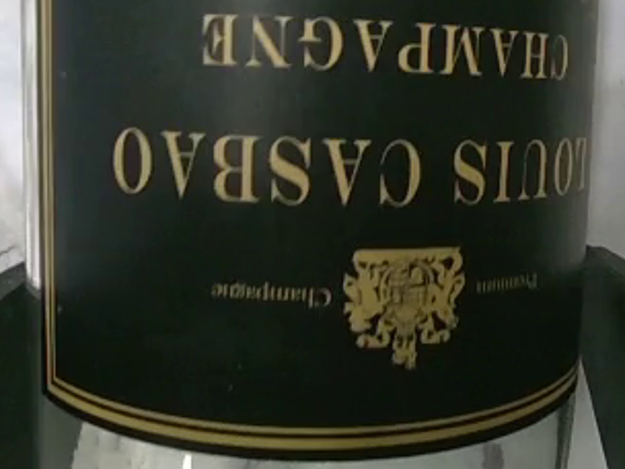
Input: Compute the depth of point (535,163) in camera coordinates.
Output: 0.100 m
Input: what depth is point (329,243) at
Output: 0.091 m
Input: Report the depth value at point (317,15).
Output: 0.086 m
